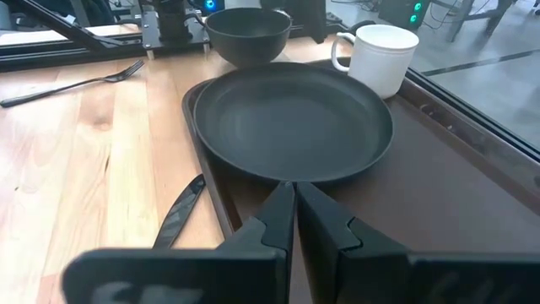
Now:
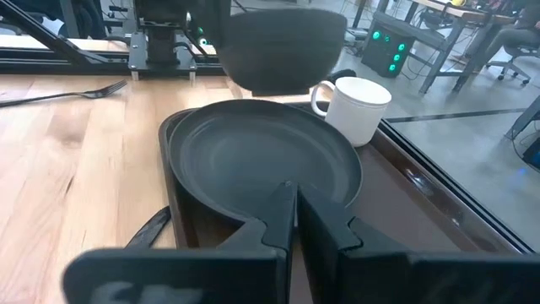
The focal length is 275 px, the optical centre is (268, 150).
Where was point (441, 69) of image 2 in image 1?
[469, 12]
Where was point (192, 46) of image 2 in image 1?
[202, 17]
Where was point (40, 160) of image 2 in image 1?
[76, 145]
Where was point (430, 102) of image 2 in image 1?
[460, 50]
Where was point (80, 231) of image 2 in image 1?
[123, 205]
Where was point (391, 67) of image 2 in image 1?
[412, 18]
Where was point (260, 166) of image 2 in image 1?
[286, 129]
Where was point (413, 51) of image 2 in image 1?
out of view
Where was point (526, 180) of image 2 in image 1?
out of view
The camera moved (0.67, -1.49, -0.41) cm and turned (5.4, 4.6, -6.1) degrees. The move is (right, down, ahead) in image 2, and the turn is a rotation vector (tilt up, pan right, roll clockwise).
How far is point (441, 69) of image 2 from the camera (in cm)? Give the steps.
Match in image 1: (469, 12)
Lens distortion: small
With the camera's turn undone = (469, 12) rotated by (-5.4, -4.6, 6.1) degrees = (441, 68)
Shift in y = 68 − 69 = -1 px, too small to triangulate
Estimated depth ≈ 297.8 cm
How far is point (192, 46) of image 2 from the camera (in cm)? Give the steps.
Match in image 1: (202, 17)
Lens distortion: small
With the camera's turn undone = (202, 17) rotated by (-5.4, -4.6, 6.1) degrees = (194, 38)
Shift in y = 38 − 46 = -8 px, too small to triangulate
Estimated depth ≈ 62.1 cm
